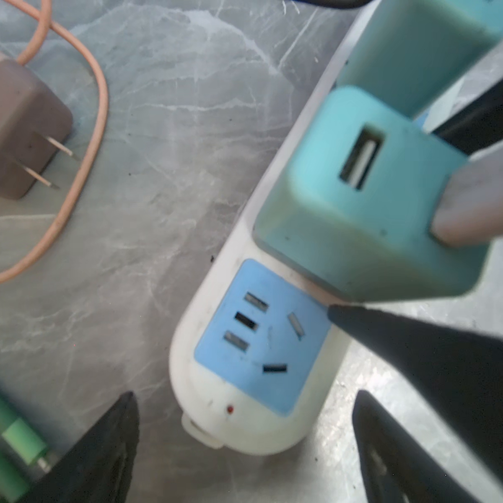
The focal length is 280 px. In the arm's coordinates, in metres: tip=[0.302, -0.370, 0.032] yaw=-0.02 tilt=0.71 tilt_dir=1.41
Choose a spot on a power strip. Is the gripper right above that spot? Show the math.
Power strip: pixel (258, 350)
Going straight down, the gripper lands at: (249, 405)
Offset right in the picture: about 0.001 m
Offset up in the picture: about 0.018 m
Picture right, in the arm's axes = (cos(yaw), sin(yaw)) = (cos(-0.02), sin(-0.02)) = (1.000, -0.020)
Picture up, in the arm's axes = (-sin(yaw), cos(yaw)) = (0.020, 1.000)
Move = offset right * picture right + offset up * picture up = 0.001 * (1.000, -0.020) + 0.018 * (0.020, 1.000) = (0.001, 0.018) m
Target = tip + move = (0.302, -0.370) + (0.001, 0.018) = (0.303, -0.352) m
Distance to move = sqrt(0.001^2 + 0.018^2) = 0.018 m
Lined up (within 0.02 m)? 0.018 < 0.02, so yes
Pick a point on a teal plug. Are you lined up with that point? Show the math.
Teal plug: pixel (342, 222)
Going straight down, the gripper lands at: (249, 405)
Offset right in the picture: about 0.010 m
Offset up in the picture: about 0.042 m
Picture right, in the arm's axes = (cos(yaw), sin(yaw)) = (cos(-0.02), sin(-0.02)) = (1.000, -0.020)
Picture up, in the arm's axes = (-sin(yaw), cos(yaw)) = (0.020, 1.000)
Move = offset right * picture right + offset up * picture up = 0.010 * (1.000, -0.020) + 0.042 * (0.020, 1.000) = (0.011, 0.042) m
Target = tip + move = (0.302, -0.370) + (0.011, 0.042) = (0.313, -0.328) m
Distance to move = sqrt(0.011^2 + 0.042^2) = 0.043 m
Lined up (within 0.02 m)? 0.043 >= 0.02, so no
